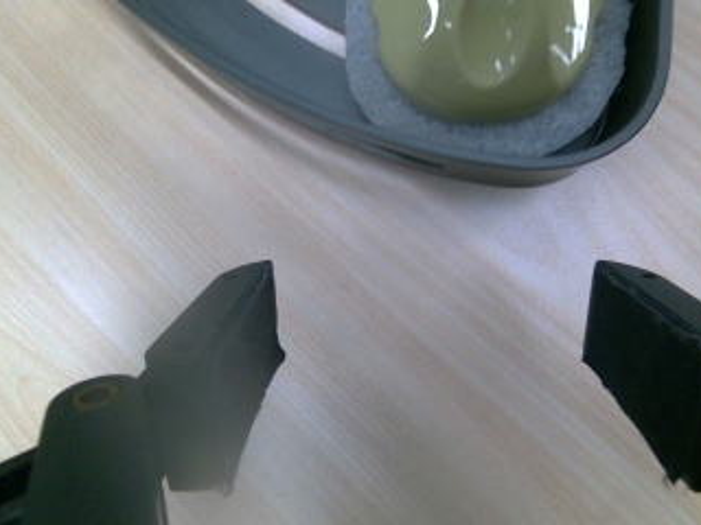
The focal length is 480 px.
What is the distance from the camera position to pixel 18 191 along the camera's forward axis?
0.188m

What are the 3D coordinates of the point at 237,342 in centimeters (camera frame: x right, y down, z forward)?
(-1.9, 1.3, 8.1)

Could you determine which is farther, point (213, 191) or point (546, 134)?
point (213, 191)

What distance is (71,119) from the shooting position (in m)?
0.183

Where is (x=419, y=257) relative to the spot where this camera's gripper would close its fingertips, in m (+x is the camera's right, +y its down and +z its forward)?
(0.006, -0.008, 0.051)

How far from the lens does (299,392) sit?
172 millimetres

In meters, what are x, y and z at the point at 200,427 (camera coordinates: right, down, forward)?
(-0.022, 0.024, 0.071)

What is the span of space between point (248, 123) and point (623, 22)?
121mm

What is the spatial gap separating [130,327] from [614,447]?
0.176 meters

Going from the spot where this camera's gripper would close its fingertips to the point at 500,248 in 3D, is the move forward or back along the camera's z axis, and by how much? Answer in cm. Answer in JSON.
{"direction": "forward", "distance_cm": 4.6}

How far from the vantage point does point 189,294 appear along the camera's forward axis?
0.579ft

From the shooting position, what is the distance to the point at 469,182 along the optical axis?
15.8cm

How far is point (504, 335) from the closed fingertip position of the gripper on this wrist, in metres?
0.061

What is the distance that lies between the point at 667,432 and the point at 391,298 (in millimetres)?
101

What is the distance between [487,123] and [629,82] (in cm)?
3.9

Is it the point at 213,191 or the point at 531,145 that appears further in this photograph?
the point at 213,191

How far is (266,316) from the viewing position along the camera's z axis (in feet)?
0.316

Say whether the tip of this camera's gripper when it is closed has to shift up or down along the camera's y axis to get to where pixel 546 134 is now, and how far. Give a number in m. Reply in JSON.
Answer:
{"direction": "up", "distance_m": 0.042}

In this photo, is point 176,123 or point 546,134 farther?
point 176,123

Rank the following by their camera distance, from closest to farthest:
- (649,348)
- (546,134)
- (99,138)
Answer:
(649,348)
(546,134)
(99,138)

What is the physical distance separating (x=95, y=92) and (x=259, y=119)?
6.3 centimetres

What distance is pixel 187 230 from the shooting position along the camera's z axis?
0.176 metres

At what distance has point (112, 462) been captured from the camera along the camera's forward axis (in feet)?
0.181

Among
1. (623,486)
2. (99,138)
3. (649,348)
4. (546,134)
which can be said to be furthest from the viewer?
(99,138)

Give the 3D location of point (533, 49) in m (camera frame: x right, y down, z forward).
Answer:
(0.046, -0.054, 0.117)

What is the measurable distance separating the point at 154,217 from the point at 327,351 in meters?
0.079

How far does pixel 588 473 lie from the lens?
155 millimetres
